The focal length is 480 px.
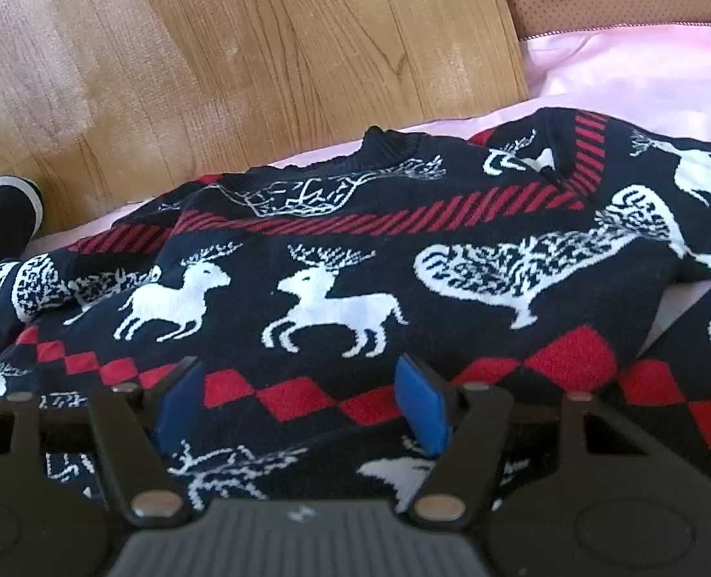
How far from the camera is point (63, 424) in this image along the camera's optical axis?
76 millimetres

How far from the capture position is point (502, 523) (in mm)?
57

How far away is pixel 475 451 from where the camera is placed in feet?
0.242

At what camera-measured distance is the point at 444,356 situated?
0.494 feet

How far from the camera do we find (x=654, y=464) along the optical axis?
6.4 centimetres

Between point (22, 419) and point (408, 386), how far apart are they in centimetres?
8.7

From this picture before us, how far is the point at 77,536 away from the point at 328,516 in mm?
34

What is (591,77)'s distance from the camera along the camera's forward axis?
28.9cm

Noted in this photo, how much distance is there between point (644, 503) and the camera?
5.7 cm

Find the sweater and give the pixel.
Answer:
[341,291]

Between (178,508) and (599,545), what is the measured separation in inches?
2.22

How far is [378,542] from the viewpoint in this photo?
2.13 inches

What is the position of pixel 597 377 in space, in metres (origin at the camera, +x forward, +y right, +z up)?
(0.122, 0.069, -0.026)

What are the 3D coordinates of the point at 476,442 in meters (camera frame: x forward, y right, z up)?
(0.076, 0.021, -0.026)

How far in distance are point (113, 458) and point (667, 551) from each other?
82 millimetres
